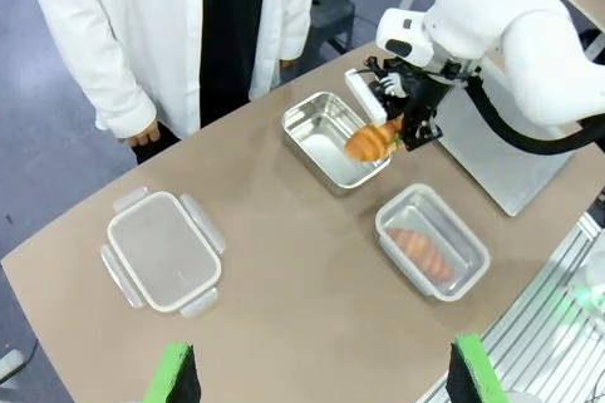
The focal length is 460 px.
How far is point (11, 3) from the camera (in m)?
1.94
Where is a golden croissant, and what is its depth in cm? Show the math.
Position in the image: (417, 246)
Edge pixels: (401, 229), (450, 281)
Size in pixels = √((450 − 401)² + (281 − 229)²) = 71 px
Physical size ≈ 12.2 cm
Depth = focal length × physical size / size in pixels = 460 × 12.2 / 71 = 79.0 cm
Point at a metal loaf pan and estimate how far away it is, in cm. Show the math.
Position in the image: (319, 124)
Edge pixels: (301, 102), (367, 180)
Size in pixels = √((367 − 301)² + (180 − 102)²) = 102 px
Physical size ≈ 18.4 cm
Depth = focal length × physical size / size in pixels = 460 × 18.4 / 102 = 83.0 cm
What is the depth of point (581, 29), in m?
2.72
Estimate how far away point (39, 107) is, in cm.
171.3
